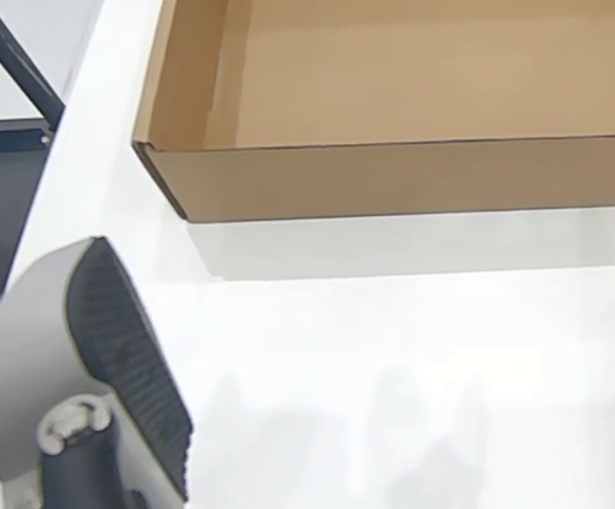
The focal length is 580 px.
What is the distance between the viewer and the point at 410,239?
0.300m

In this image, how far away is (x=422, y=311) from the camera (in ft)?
0.925

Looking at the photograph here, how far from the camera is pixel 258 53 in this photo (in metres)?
0.370

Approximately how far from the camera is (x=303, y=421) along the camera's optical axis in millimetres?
266

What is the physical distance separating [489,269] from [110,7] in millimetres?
311

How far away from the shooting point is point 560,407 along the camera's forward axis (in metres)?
0.253

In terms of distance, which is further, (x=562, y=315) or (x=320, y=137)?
(x=320, y=137)

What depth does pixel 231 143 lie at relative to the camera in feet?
1.112

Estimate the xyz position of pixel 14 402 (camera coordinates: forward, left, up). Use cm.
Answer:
(8.9, 4.4, -2.2)

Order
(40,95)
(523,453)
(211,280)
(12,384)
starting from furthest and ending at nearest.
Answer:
(40,95) > (211,280) > (523,453) > (12,384)

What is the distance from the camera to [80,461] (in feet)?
0.267

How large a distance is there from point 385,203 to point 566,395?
0.422 feet

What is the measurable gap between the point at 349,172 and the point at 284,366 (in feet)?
0.321

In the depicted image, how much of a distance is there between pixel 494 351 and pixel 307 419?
9.5cm

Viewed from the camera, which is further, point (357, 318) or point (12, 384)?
point (357, 318)

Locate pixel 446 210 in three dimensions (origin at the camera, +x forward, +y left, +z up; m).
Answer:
(0.302, -0.074, 0.023)

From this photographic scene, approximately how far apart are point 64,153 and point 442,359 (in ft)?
0.814

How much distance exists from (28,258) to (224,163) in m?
0.129

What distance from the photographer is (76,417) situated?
0.086 meters

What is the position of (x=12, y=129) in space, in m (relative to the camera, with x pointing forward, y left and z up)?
(0.530, 0.262, 0.111)

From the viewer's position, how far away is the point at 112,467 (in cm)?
8.2

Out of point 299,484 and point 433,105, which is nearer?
point 299,484

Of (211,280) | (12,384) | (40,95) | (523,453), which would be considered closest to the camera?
(12,384)
